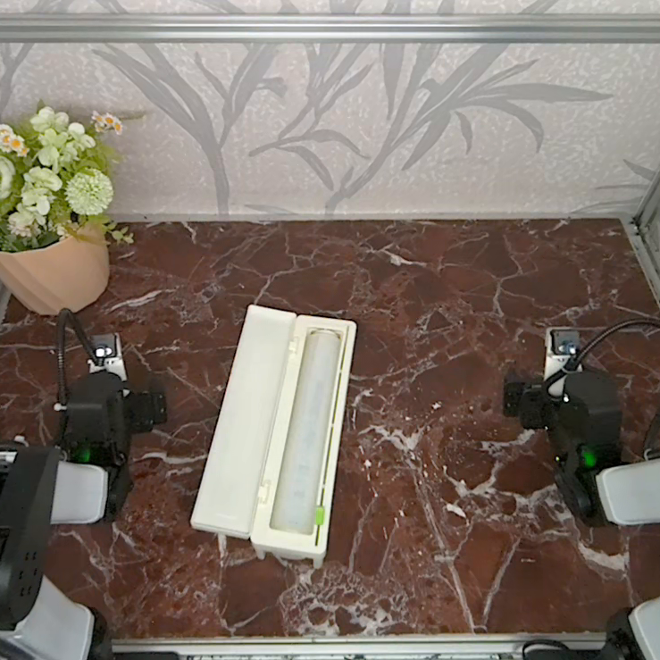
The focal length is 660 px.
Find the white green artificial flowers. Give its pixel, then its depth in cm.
(71, 162), 88.4 cm
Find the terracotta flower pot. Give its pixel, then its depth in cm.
(74, 269), 96.0 cm
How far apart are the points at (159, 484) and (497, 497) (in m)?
0.466
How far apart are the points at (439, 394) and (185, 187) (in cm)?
59.1
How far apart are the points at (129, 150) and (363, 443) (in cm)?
64.1
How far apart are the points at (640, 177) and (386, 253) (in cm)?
49.0
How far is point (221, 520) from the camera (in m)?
0.799
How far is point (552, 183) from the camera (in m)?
1.226
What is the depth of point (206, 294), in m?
1.122
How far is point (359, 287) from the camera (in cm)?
113.6
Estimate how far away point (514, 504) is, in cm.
89.3
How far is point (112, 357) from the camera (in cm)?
83.8
